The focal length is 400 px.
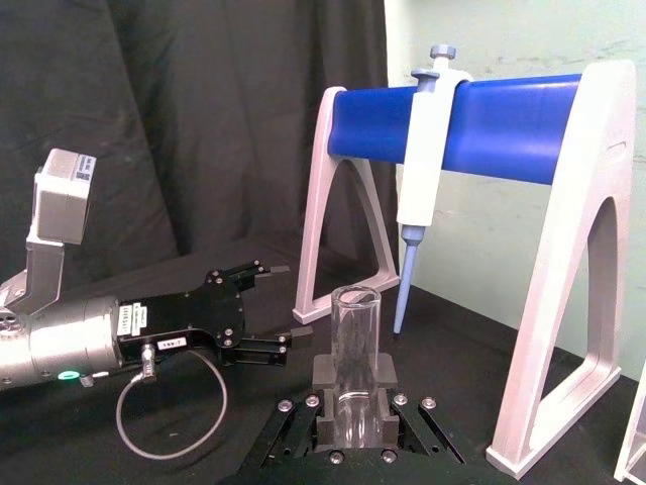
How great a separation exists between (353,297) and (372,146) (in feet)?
0.925

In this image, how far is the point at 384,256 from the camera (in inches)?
22.37

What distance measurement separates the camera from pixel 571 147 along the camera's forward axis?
23.5cm

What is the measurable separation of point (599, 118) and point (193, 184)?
0.640 metres

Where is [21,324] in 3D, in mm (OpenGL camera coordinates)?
(-205, -56, -269)

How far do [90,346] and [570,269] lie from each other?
13.02 inches

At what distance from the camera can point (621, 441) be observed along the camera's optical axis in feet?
1.031

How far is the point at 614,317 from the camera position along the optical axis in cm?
32.1

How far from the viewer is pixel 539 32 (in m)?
0.596

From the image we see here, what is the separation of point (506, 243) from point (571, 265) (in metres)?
0.546

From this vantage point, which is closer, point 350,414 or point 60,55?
point 350,414

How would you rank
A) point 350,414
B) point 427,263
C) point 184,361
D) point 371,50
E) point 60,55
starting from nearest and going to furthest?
1. point 350,414
2. point 184,361
3. point 60,55
4. point 371,50
5. point 427,263

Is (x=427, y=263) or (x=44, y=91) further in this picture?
(x=427, y=263)

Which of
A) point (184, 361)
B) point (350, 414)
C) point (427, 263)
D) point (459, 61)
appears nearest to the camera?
point (350, 414)

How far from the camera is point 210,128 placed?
71.2cm

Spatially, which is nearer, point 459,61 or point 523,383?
point 523,383

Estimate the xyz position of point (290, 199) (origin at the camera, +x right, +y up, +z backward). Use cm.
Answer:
(-6.7, 9.1, -83.2)

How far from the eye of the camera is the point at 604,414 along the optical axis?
1.108 ft

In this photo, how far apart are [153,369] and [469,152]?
28.9 cm

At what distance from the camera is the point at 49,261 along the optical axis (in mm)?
237

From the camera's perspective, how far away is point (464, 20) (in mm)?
678

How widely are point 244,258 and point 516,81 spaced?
1.761ft

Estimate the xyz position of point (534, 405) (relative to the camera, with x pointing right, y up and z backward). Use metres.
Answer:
(0.148, -0.114, -0.275)
